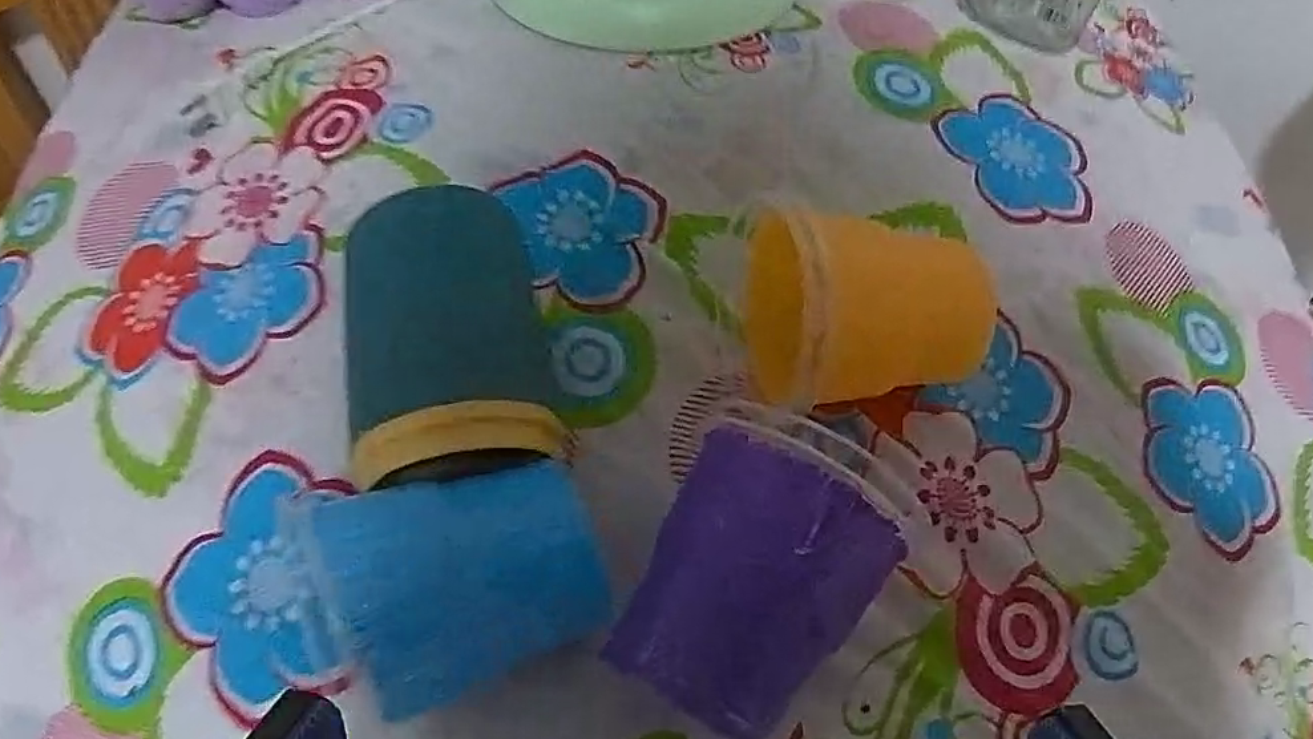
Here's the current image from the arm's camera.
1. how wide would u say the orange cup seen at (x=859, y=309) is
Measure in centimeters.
About 5.7cm, judging by the image.
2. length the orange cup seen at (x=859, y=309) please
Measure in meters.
My estimate is 0.091m.
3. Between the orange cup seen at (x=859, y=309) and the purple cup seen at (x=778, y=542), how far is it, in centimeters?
They're about 7.9cm apart.
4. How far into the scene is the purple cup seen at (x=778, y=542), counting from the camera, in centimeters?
I'd estimate 20.7cm.
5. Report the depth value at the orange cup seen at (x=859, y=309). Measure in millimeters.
The orange cup seen at (x=859, y=309) sits about 239mm away.
